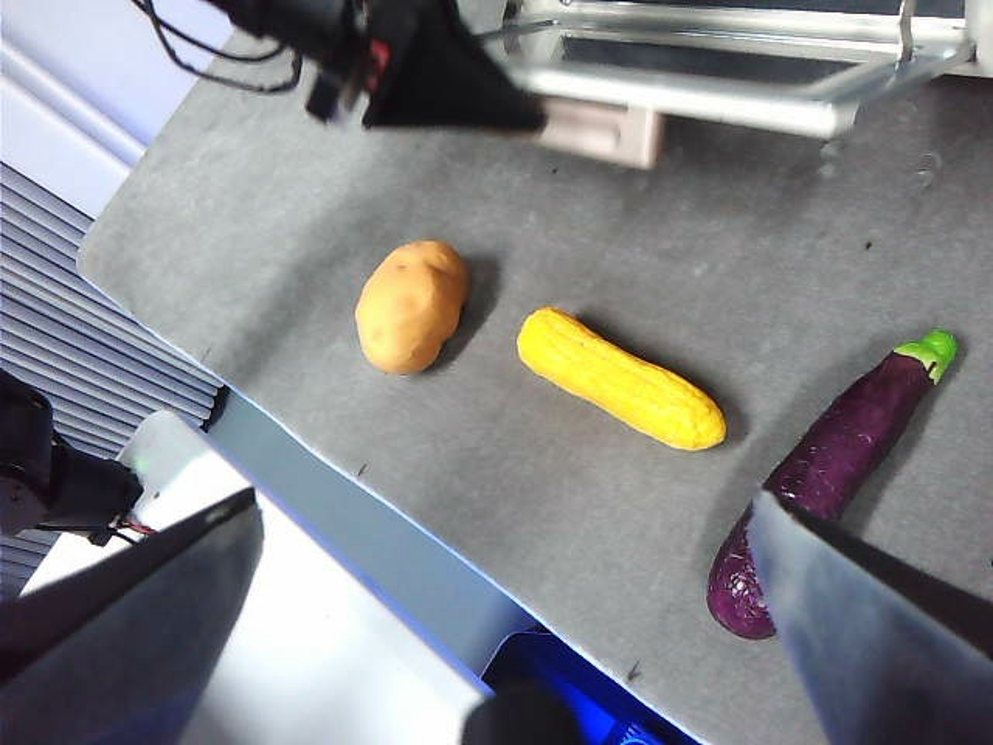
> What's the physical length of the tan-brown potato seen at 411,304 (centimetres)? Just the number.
9.2
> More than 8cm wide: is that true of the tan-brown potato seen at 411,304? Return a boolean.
False
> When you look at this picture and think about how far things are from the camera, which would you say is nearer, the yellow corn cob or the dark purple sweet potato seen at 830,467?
dark purple sweet potato
